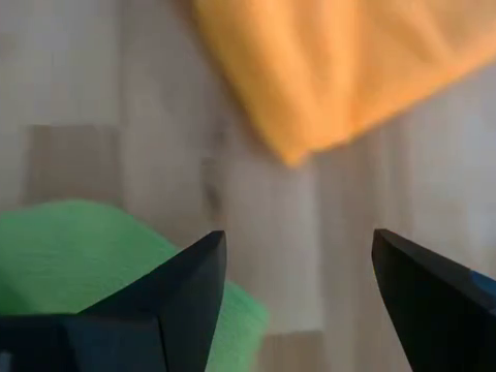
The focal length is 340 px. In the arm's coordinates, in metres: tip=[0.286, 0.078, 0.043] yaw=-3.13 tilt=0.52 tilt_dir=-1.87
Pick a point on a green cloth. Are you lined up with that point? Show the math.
Green cloth: at (49, 262)
Going straight down, the gripper lands at: (273, 239)
Gap right in the picture ≈ -0.089 m
Gap up in the picture ≈ -0.008 m
Picture right, in the arm's axes = (cos(yaw), sin(yaw)) = (cos(-3.13), sin(-3.13)) = (-1.000, -0.012)
Picture up, in the arm's axes = (-sin(yaw), cos(yaw)) = (0.012, -1.000)
Move = gap right × picture right + gap up × picture up = -0.089 × (-1.000, -0.012) + (-0.008) × (0.012, -1.000) = (0.089, 0.009) m
Goal = tip + move = (0.286, 0.078) + (0.089, 0.009) = (0.375, 0.087) m
Distance to move = √(0.089² + 0.009²) = 0.089 m
Lined up (within 0.02 m)? 0.089 ≥ 0.02, so no
